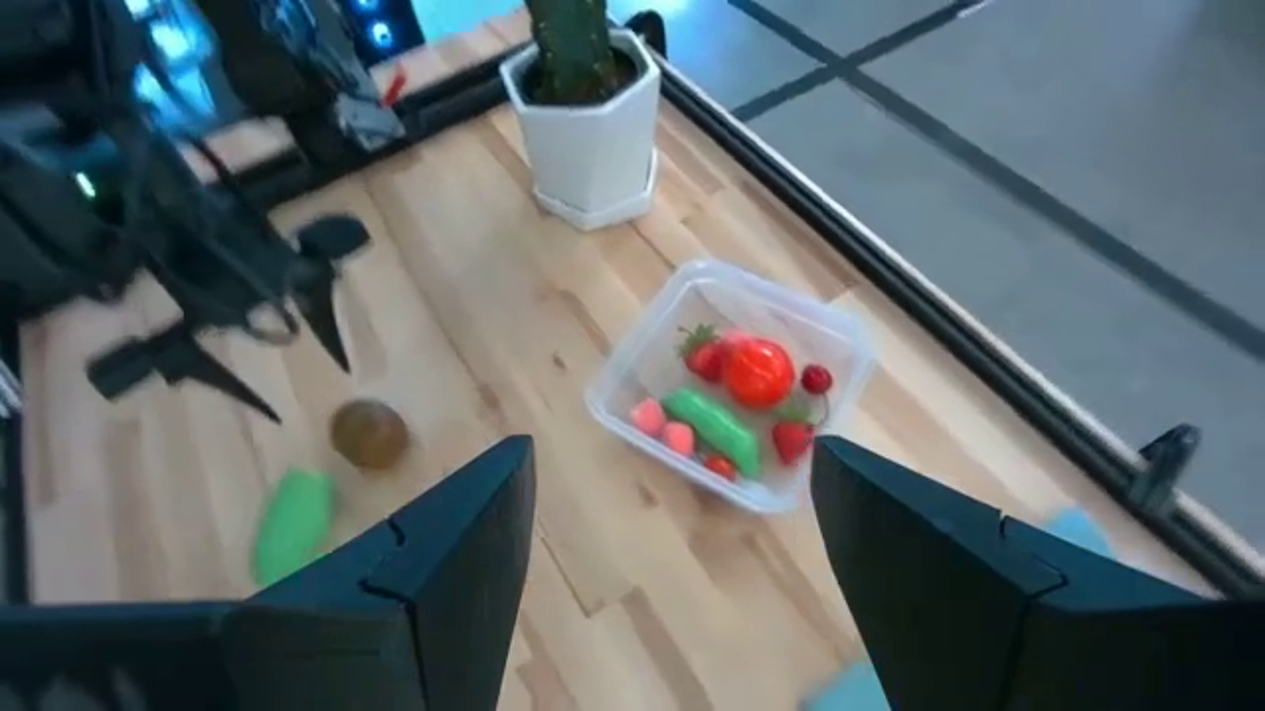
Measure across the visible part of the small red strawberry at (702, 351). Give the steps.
Real span ≈ 4.4 cm
Endpoints: (700, 377), (706, 324)
Span in pixels = √((706 − 700)² + (377 − 324)²) = 53 px
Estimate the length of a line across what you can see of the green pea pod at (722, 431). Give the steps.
Real span ≈ 8.1 cm
Endpoints: (675, 393), (758, 460)
Span in pixels = √((758 − 675)² + (460 − 393)²) = 107 px
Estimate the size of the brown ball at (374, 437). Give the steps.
Real span ≈ 6.0 cm
Endpoints: (339, 411), (401, 457)
Span in pixels = √((401 − 339)² + (457 − 411)²) = 77 px
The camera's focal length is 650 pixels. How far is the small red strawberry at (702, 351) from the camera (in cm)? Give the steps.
Depth = focal length × real span ÷ span in pixels = 650 × 4.4 ÷ 53 = 54.0 cm
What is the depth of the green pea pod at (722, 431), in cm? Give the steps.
Depth = focal length × real span ÷ span in pixels = 650 × 8.1 ÷ 107 = 49.2 cm
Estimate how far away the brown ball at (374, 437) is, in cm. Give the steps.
Depth = focal length × real span ÷ span in pixels = 650 × 6.0 ÷ 77 = 50.6 cm
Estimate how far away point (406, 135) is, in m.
0.74
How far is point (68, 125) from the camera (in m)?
0.30
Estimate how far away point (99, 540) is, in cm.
51.8
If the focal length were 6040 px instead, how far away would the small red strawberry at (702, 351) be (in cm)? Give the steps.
Depth = focal length × real span ÷ span in pixels = 6040 × 4.4 ÷ 53 = 501.4 cm
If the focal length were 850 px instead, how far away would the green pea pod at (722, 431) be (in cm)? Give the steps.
Depth = focal length × real span ÷ span in pixels = 850 × 8.1 ÷ 107 = 64.3 cm
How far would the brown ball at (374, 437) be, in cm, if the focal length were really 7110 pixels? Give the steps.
Depth = focal length × real span ÷ span in pixels = 7110 × 6.0 ÷ 77 = 554.0 cm
